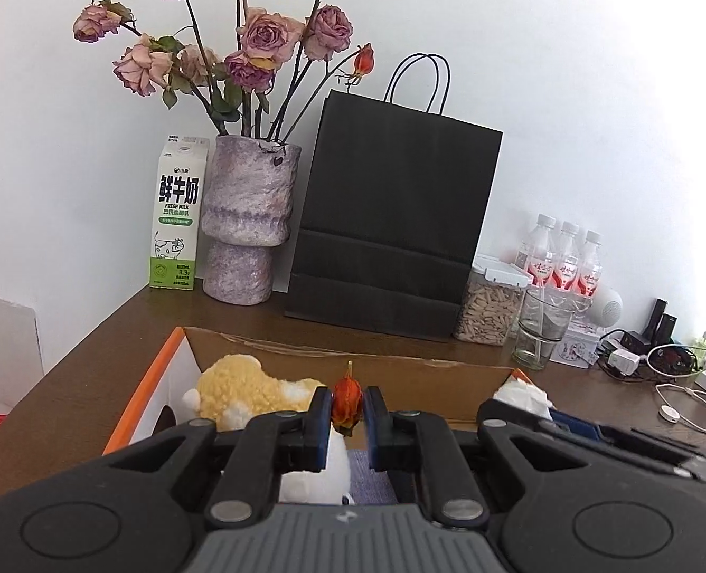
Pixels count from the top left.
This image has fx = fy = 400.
is the dried orange-red rosebud at column 346, row 403 further away than 10 cm from cam
(Y/N)

Y

The milk carton at column 176, row 215 to the open cardboard box at column 329, row 362, how far (centimeters)?

34.5 cm

Can you measure the black paper bag at column 394, row 225 to the spot at pixel column 262, row 91 (centimeters)?

25.0 cm

The black paper bag at column 394, row 225 or the open cardboard box at column 329, row 362: which one is nearer the camera?

the open cardboard box

I'd like to know the distance between the dried orange-red rosebud at column 346, row 403 and the spot at pixel column 443, row 224. [centimeters]

43.0 cm

How far into the scene is the yellow plush toy at column 241, row 392, counting from the camera (centimeters)?

23.3 cm

How far do you reckon the yellow plush toy at column 241, row 392 is from the spot at pixel column 189, row 240 (centimeters)?

38.0 cm

